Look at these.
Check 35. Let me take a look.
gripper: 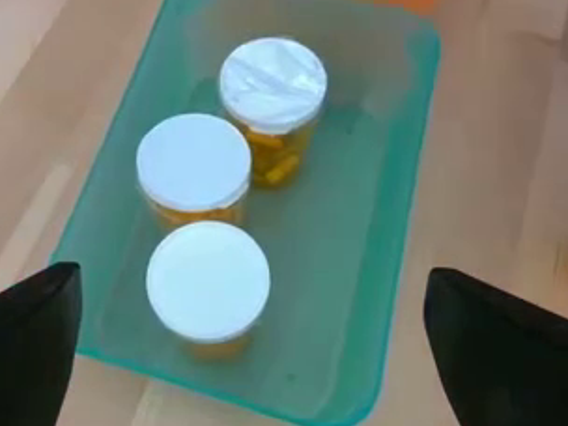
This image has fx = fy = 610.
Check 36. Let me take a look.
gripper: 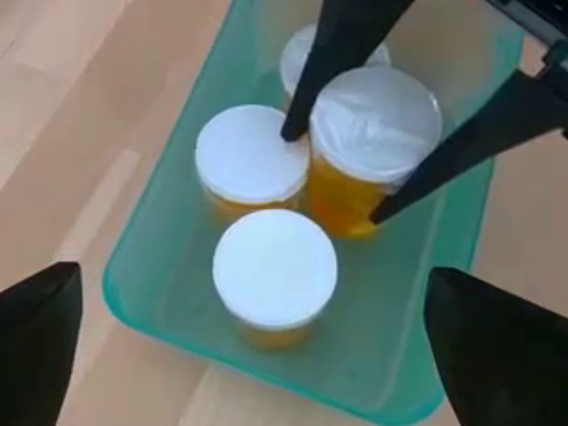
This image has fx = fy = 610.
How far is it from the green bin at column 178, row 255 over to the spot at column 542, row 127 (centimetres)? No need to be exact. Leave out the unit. 17
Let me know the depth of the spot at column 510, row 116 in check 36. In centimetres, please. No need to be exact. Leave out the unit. 19
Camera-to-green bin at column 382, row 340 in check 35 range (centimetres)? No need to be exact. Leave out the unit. 29
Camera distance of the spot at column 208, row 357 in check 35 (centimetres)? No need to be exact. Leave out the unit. 27
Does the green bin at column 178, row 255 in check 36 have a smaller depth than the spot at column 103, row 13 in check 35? yep
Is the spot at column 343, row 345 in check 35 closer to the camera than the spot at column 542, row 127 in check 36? nope
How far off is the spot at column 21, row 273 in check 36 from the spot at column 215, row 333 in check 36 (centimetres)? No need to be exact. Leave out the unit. 10
